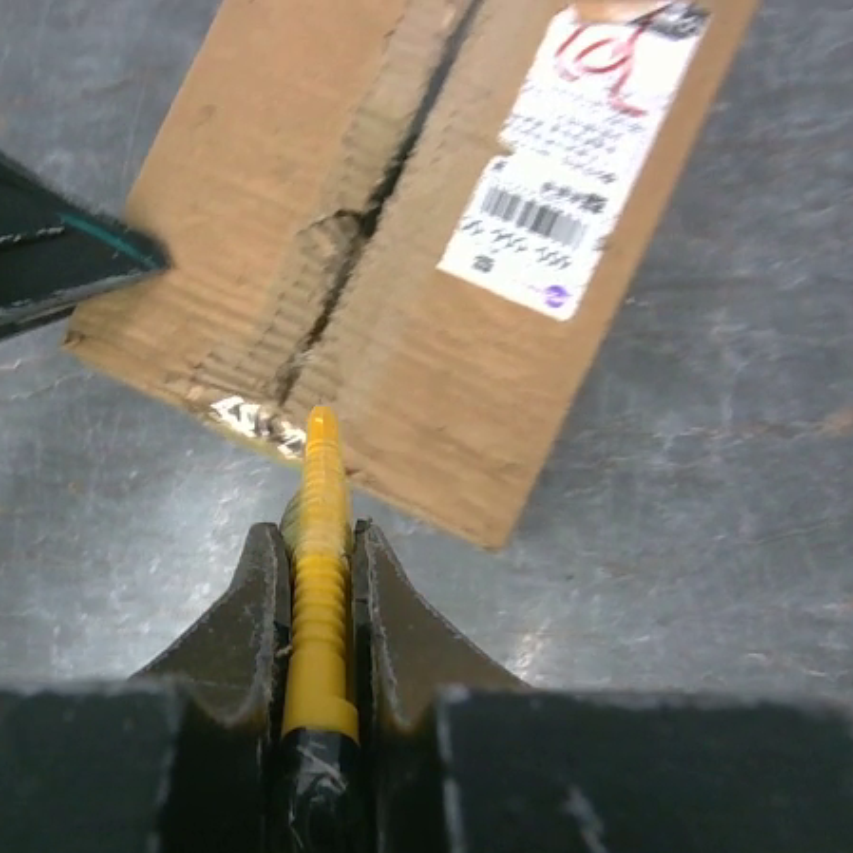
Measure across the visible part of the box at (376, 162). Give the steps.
Actual size ~ 18.5 cm
Opposite edges: (188, 75), (627, 279)
Apparent size = sqrt((627 - 188)**2 + (279 - 75)**2) = 484 px
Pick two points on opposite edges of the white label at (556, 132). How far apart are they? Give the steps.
Actual size ~ 5.1 cm
Opposite edges: (511, 112), (638, 170)
Apparent size = sqrt((638 - 511)**2 + (170 - 112)**2) = 140 px
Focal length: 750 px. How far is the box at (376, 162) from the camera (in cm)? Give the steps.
Depth = focal length * actual size / apparent size = 750 * 18.5 / 484 = 28.7 cm
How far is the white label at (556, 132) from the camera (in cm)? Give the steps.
Depth = focal length * actual size / apparent size = 750 * 5.1 / 140 = 27.3 cm
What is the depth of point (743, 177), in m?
0.439
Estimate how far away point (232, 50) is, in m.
0.289
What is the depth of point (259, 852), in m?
0.069
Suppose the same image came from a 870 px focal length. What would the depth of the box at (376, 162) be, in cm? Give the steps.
Depth = focal length * actual size / apparent size = 870 * 18.5 / 484 = 33.3 cm
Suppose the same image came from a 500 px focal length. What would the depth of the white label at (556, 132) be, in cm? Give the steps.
Depth = focal length * actual size / apparent size = 500 * 5.1 / 140 = 18.2 cm
